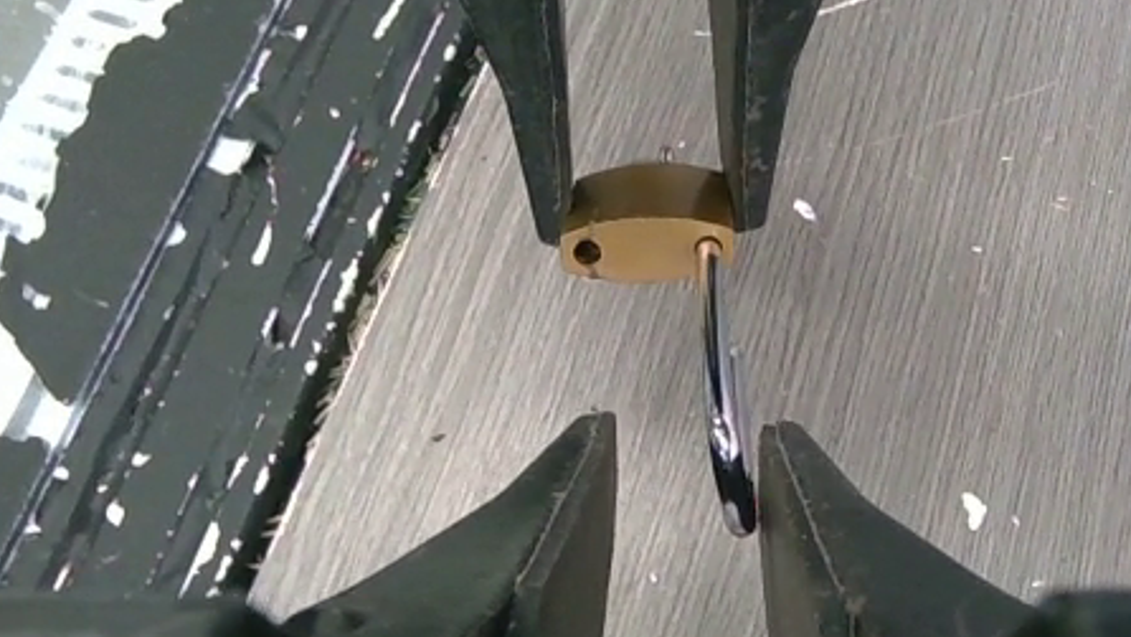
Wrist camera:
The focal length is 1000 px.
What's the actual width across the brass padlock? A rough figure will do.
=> 0.03 m
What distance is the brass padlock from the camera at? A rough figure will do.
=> 0.17 m
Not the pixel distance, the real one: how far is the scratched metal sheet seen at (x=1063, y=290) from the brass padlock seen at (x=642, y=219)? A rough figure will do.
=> 0.19 m
